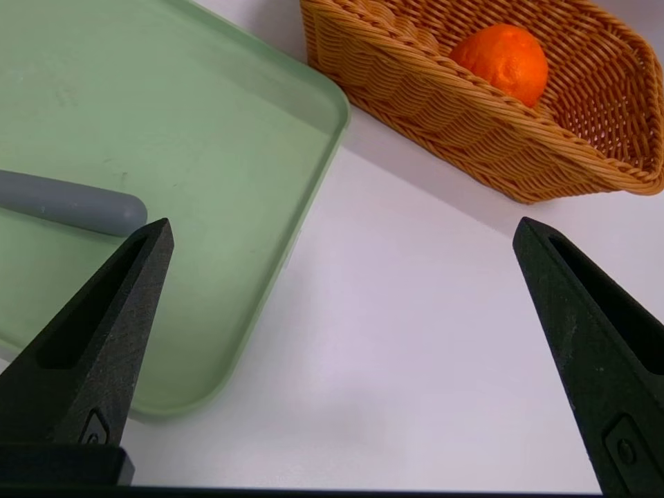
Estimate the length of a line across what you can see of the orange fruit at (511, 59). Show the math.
True span ~ 6.3 cm
Endpoints: (472, 34), (546, 81)
Span in pixels = sqrt((546 - 472)**2 + (81 - 34)**2) = 88 px
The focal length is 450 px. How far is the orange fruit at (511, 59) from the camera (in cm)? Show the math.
Depth = focal length * true span / span in pixels = 450 * 6.3 / 88 = 32.2 cm
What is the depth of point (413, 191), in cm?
34.0
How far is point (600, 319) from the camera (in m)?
0.081
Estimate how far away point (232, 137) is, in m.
0.306
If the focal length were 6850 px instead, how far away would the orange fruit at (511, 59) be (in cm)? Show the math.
Depth = focal length * true span / span in pixels = 6850 * 6.3 / 88 = 490.4 cm
